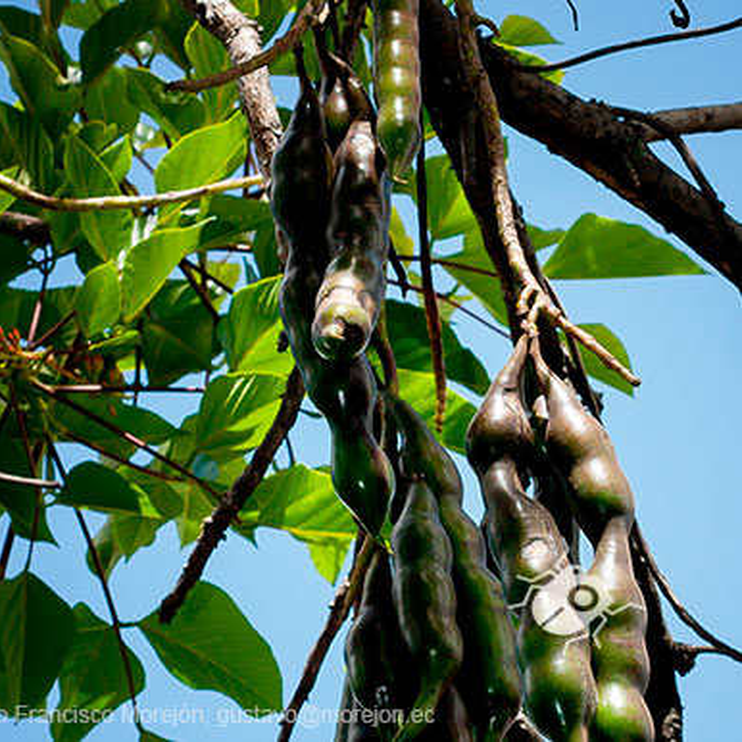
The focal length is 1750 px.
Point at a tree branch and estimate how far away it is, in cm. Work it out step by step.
Location: (235, 498)
Opposite edges: (162, 621), (300, 375)
Span in the image = sqrt((300 - 162)**2 + (621 - 375)**2) = 282 px
Physical span ~ 12.1 cm
Distance from the camera = focal length * physical span / span in the image = 1750 * 12.1 / 282 = 75.1 cm
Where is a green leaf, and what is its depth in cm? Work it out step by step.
Location: (614, 252)
Opposite edges: (556, 250), (704, 272)
Span in the image = sqrt((704 - 556)**2 + (272 - 250)**2) = 150 px
Physical span ~ 8.6 cm
Distance from the camera = focal length * physical span / span in the image = 1750 * 8.6 / 150 = 100.3 cm
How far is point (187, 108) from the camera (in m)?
1.105
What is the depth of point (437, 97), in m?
0.785
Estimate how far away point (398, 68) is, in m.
0.646
